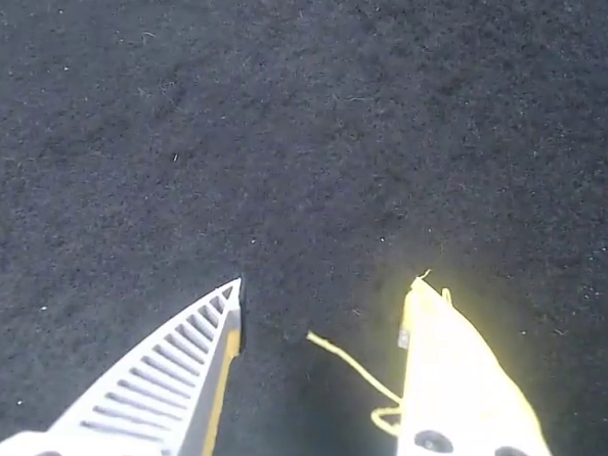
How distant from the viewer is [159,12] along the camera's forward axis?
201 mm

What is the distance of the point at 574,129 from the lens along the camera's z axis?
0.186m

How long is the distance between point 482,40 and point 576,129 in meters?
0.053

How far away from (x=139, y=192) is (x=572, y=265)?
0.159 meters

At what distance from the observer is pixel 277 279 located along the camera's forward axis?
16.2 cm

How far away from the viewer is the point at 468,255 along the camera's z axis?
16.8cm

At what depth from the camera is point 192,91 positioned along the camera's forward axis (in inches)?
7.38

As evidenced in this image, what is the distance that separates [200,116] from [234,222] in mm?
48

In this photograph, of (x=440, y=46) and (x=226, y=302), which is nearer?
(x=226, y=302)

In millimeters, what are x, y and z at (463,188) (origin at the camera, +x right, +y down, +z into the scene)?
(60, -15, 176)

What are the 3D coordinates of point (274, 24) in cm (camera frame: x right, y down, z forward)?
(-1.3, -8.8, 20.0)

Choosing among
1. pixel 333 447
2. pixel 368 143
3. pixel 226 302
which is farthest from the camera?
pixel 368 143

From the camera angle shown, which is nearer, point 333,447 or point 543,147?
point 333,447

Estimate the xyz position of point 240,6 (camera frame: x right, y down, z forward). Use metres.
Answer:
(-0.028, -0.097, 0.203)

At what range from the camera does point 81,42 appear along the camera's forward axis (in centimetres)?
19.5

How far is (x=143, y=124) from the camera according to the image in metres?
0.182

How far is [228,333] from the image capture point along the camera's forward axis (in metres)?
0.113

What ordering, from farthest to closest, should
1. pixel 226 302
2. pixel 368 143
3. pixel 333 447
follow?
1. pixel 368 143
2. pixel 333 447
3. pixel 226 302

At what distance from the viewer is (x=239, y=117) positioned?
0.603 ft

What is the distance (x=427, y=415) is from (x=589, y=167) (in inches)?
5.64

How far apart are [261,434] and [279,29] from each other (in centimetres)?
15.9

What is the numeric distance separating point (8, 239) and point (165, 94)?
0.261 ft

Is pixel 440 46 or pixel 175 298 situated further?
pixel 440 46
